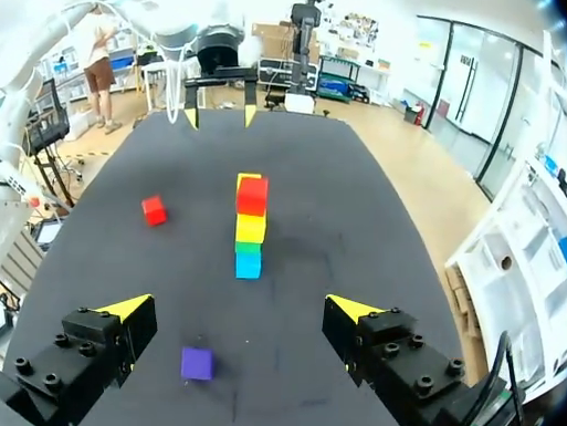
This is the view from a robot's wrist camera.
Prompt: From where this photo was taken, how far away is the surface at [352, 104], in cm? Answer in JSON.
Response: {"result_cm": 362.1}

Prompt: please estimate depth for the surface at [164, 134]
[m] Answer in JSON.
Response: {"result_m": 0.547}

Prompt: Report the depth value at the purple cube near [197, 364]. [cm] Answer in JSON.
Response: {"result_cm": 17.9}

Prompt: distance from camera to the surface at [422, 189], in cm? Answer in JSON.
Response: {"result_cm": 201.6}

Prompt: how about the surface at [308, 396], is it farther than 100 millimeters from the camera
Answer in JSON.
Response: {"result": true}

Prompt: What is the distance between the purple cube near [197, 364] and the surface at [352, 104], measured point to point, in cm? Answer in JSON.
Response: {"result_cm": 419.1}

